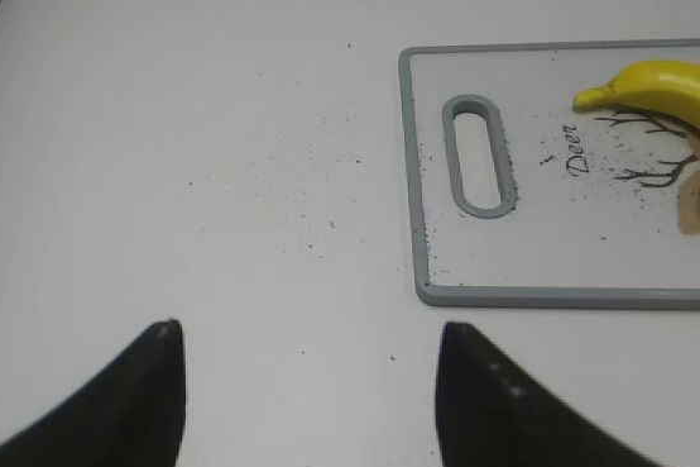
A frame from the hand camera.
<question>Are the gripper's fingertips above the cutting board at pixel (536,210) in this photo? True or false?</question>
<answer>false</answer>
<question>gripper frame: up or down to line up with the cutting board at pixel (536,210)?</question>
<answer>down</answer>
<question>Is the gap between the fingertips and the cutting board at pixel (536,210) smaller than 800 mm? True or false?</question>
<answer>true</answer>
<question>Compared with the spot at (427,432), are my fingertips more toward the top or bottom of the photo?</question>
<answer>top</answer>
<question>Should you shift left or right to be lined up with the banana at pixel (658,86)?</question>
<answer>right</answer>
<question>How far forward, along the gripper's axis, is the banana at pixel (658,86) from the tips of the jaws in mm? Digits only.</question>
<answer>321</answer>
